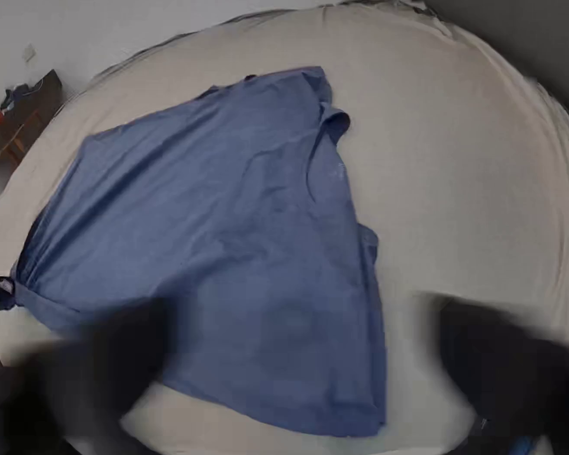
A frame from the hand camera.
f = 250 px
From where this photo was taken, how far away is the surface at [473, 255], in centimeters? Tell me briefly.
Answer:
From the viewpoint of this photo, the surface at [473, 255] is 19.7 cm away.
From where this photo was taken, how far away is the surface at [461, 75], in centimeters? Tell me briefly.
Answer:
From the viewpoint of this photo, the surface at [461, 75] is 34.0 cm away.
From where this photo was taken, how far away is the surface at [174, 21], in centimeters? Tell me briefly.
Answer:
From the viewpoint of this photo, the surface at [174, 21] is 87.6 cm away.
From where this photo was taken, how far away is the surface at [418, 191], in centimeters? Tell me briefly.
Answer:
From the viewpoint of this photo, the surface at [418, 191] is 24.7 cm away.
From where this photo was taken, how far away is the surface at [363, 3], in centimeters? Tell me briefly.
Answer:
From the viewpoint of this photo, the surface at [363, 3] is 75.1 cm away.
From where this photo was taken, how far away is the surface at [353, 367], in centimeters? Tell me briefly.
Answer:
From the viewpoint of this photo, the surface at [353, 367] is 17.3 cm away.
